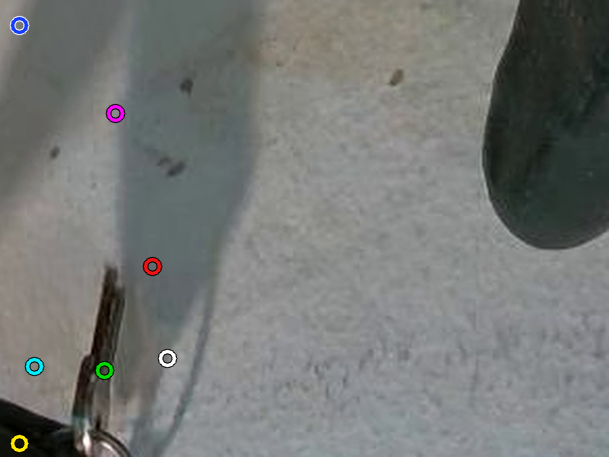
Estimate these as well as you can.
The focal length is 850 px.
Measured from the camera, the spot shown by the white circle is 0.22m away.
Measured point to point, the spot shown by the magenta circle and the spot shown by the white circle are 0.08m apart.
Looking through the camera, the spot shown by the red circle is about 0.23m away.
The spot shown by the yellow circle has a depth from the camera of 0.19m.
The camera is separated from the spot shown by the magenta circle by 0.26m.
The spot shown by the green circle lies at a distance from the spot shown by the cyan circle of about 0.03m.
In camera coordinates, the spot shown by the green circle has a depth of 0.22m.
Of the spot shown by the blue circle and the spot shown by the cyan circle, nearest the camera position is the spot shown by the cyan circle.
